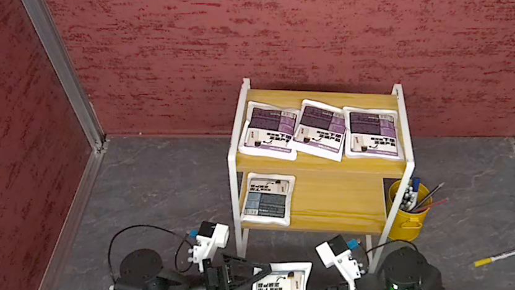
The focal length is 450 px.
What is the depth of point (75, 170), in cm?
116.6
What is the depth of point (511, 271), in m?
0.988
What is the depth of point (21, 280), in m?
0.943
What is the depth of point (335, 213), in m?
0.879
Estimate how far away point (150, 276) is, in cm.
60.8
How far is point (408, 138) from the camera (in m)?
0.741
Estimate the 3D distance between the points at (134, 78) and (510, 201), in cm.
98.5
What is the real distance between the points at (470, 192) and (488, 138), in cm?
20.8
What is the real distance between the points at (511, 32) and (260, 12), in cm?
57.0
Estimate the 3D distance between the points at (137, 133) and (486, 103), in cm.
95.8
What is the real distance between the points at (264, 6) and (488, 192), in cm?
70.6
